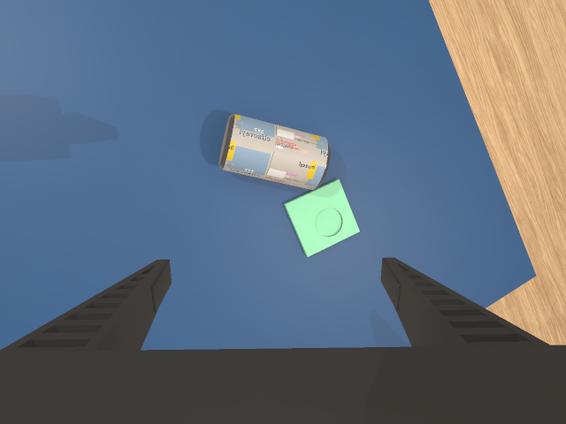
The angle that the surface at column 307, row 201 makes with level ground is 0 degrees.
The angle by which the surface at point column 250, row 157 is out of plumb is 65 degrees.
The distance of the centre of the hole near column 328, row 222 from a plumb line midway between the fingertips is 14 cm.
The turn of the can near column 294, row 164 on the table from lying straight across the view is 13 degrees.
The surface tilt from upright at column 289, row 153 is 88 degrees.
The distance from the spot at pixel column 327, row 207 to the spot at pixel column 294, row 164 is 10 cm.
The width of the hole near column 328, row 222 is 4 cm.
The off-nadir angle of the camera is 14 degrees.
